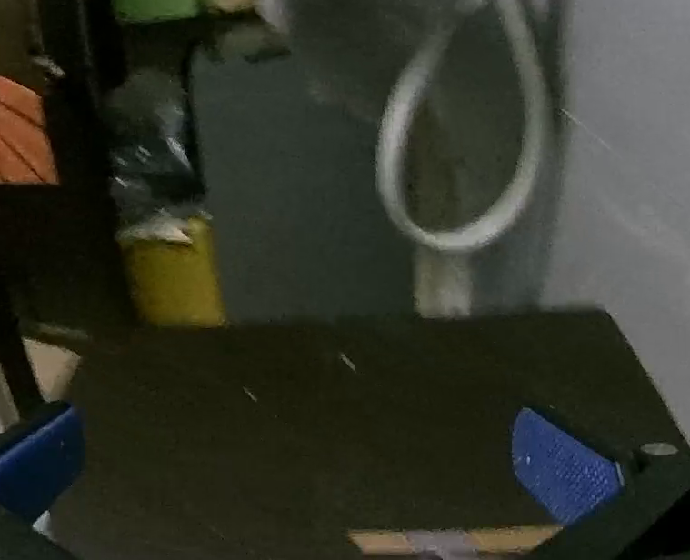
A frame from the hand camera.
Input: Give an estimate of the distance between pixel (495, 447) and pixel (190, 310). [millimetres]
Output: 1501
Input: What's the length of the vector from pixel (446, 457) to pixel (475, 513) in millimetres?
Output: 54
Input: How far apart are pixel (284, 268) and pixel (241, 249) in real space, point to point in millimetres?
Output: 90
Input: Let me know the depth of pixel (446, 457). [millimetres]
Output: 447
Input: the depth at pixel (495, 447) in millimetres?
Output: 452
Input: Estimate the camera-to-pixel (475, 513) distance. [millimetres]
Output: 400
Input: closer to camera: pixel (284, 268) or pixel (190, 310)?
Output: pixel (284, 268)
